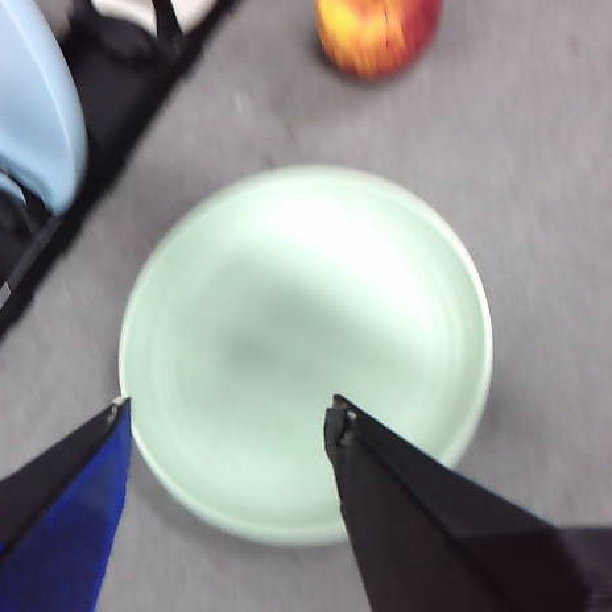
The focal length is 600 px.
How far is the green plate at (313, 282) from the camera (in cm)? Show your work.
Physical span ~ 20.1 cm
Edge pixels: (145, 458), (460, 243)
Span in pixels = sqrt((460 - 145)**2 + (458 - 243)**2) = 381 px
Depth = focal length * physical span / span in pixels = 600 * 20.1 / 381 = 31.7 cm
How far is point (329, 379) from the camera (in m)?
0.329
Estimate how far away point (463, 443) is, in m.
0.297
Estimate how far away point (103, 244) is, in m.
0.416
